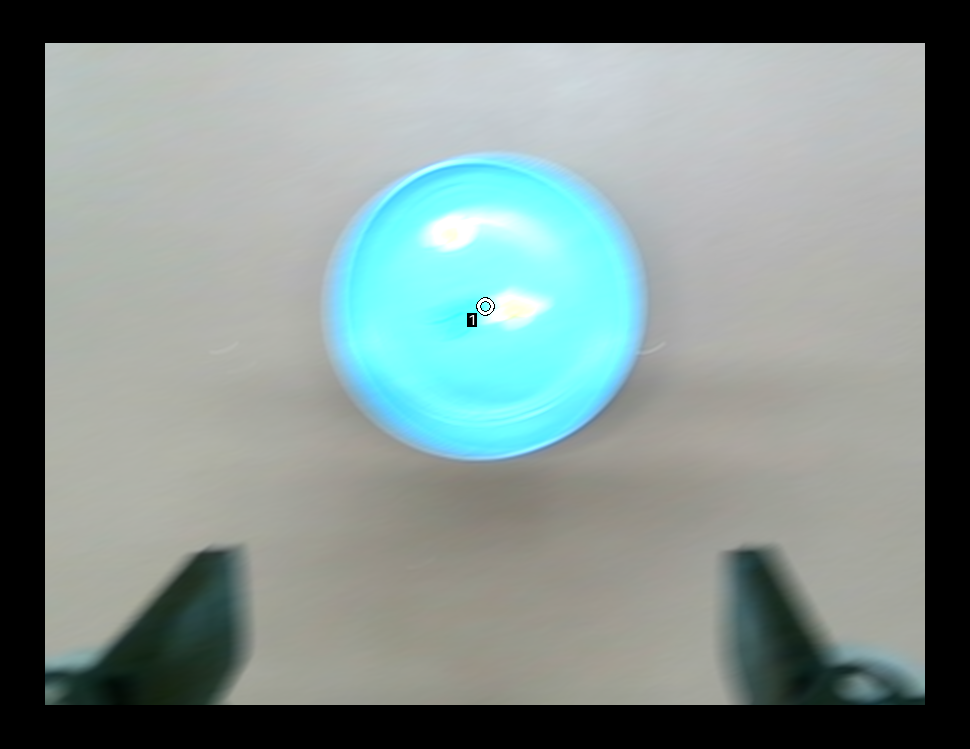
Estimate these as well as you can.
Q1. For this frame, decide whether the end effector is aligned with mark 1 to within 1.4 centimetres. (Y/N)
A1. N

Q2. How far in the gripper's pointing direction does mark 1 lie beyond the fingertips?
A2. about 39.1 centimetres

